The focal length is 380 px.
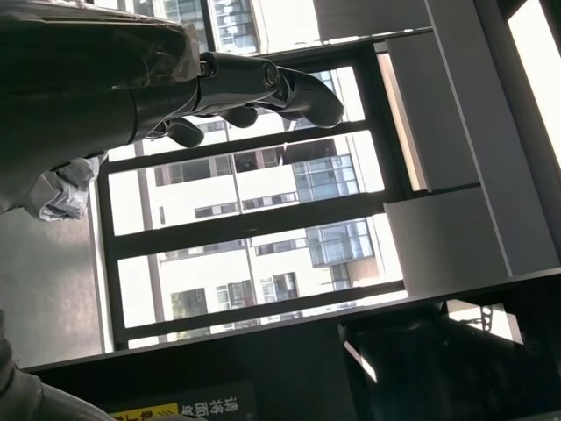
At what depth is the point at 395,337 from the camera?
378 millimetres

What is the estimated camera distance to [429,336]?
0.380m

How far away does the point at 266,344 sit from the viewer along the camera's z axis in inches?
14.75

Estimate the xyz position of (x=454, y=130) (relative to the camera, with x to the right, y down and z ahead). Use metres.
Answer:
(0.930, -0.433, 2.103)

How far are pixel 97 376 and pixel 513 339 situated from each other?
40.9 cm

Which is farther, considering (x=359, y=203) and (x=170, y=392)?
(x=359, y=203)

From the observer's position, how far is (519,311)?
1.283 feet

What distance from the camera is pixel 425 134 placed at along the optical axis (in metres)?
2.088

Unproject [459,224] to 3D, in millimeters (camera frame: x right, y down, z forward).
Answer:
(885, 72, 1952)

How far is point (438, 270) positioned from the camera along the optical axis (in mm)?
1879

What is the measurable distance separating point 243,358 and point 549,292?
0.312m

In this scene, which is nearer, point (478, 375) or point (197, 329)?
point (478, 375)

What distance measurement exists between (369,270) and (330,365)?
5.436 feet

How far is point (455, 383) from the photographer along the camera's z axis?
14.68 inches

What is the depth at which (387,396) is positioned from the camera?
36.6 cm

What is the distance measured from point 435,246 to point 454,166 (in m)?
0.457

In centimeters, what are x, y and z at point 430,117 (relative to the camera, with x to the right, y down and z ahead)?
(80.9, -50.2, 211.0)

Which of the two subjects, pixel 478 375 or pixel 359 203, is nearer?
pixel 478 375

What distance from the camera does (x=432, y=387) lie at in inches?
14.59

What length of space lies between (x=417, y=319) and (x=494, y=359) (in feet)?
0.261

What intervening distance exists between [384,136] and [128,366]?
199.7 cm
